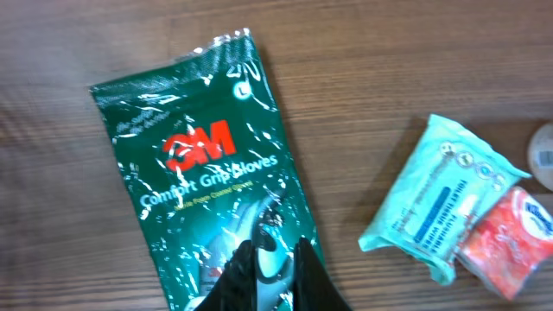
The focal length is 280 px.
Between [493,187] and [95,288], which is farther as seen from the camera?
[95,288]

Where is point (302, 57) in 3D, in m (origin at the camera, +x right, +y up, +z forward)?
(0.022, 0.089, 0.252)

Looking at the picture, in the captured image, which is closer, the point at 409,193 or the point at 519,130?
the point at 409,193

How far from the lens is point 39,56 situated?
25.2 centimetres

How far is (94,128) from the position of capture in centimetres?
24.8

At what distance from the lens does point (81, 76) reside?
0.251 meters

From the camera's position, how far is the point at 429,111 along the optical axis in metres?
0.249

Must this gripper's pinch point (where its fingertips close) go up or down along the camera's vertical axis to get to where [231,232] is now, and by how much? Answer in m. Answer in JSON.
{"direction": "down", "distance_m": 0.029}

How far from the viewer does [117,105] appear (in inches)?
9.21

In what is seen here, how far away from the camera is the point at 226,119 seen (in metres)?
0.234

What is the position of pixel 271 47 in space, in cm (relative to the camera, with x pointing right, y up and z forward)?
(-0.6, 9.8, 25.3)

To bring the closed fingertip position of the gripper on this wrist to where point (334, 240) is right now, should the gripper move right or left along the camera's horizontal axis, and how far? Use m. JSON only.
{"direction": "right", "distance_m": 0.050}

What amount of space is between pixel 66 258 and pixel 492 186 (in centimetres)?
35.5

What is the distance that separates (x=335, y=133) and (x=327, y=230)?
8.5cm

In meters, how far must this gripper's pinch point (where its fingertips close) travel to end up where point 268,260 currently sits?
0.141

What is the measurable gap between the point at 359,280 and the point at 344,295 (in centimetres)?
1.9

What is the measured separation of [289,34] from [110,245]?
245 mm

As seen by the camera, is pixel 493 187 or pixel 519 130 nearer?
pixel 493 187

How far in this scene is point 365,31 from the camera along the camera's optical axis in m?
0.254

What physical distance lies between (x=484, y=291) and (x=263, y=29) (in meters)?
0.301

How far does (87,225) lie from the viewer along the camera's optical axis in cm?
24.3

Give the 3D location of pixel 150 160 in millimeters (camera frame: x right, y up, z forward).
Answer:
(-105, -3, 231)

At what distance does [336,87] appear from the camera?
0.250 meters

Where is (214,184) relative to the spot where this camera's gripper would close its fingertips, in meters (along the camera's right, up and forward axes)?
(-0.051, 0.010, 0.135)
